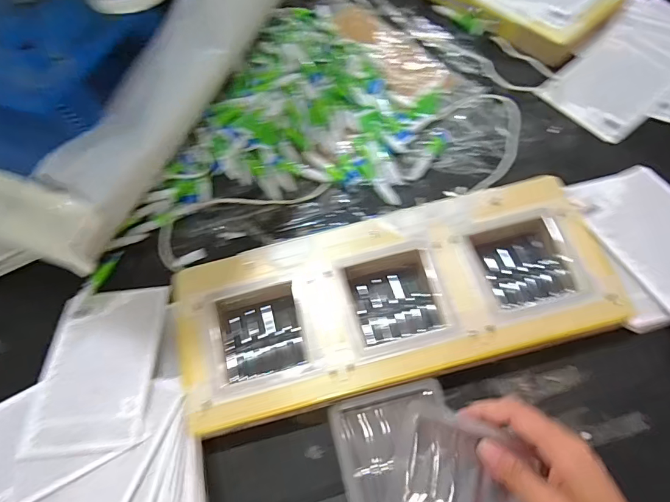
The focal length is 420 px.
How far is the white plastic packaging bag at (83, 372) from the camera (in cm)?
43.4
